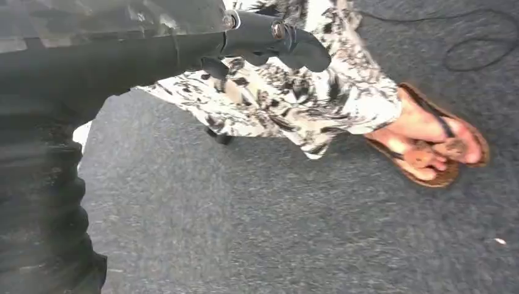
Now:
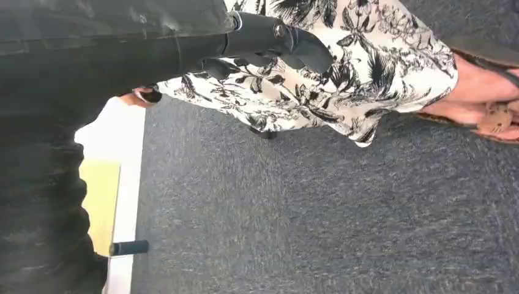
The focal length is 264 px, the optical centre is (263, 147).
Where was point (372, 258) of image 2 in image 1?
[304, 269]
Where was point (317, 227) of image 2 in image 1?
[258, 236]
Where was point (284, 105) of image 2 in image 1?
[244, 110]
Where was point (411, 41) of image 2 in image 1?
[364, 74]
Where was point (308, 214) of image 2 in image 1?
[251, 222]
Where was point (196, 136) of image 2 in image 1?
[150, 131]
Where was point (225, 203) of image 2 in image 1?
[169, 202]
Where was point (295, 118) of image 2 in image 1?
[253, 125]
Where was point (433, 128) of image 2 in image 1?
[372, 155]
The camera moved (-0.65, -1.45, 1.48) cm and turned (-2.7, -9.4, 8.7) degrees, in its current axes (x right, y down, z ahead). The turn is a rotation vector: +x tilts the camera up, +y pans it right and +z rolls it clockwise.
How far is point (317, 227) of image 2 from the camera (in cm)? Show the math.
Match in image 1: (258, 236)
Lens distortion: small
Without the rotation = (258, 236) rotated by (2.7, 9.4, -8.7) degrees = (314, 220)
Disparity in y = 220 − 227 = -7 px, too small to triangulate
Depth by eye ≈ 67.8 cm
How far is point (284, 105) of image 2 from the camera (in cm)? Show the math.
Match in image 1: (244, 110)
Lens distortion: small
Without the rotation = (244, 110) rotated by (2.7, 9.4, -8.7) degrees = (281, 97)
Disparity in y = 97 − 105 = -8 px, too small to triangulate
Depth by eye ≈ 45.3 cm
